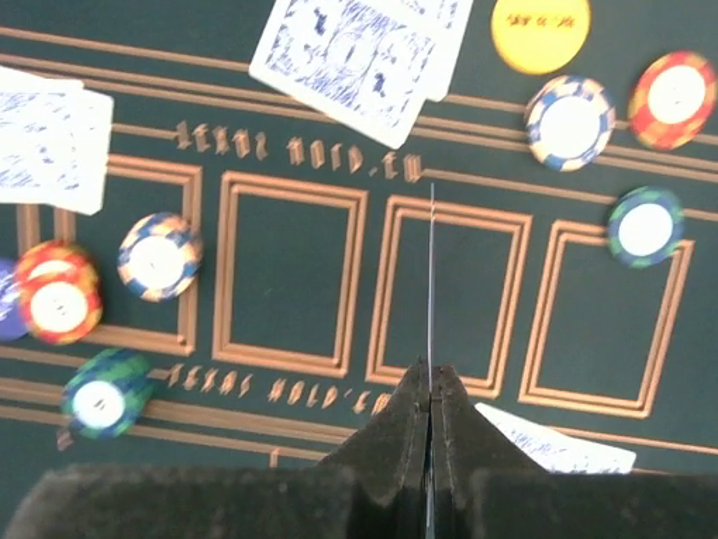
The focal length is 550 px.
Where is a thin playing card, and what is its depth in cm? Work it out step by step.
Location: (349, 55)
Opposite edges: (272, 14), (424, 92)
Apparent size = sqrt((424 - 272)^2 + (92 - 14)^2) = 171 px
Real size: about 8.7 cm
Distance from the camera = focal length * real size / apparent size = 550 * 8.7 / 171 = 28.0 cm
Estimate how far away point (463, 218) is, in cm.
30.5
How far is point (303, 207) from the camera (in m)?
0.304
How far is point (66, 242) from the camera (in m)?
0.307
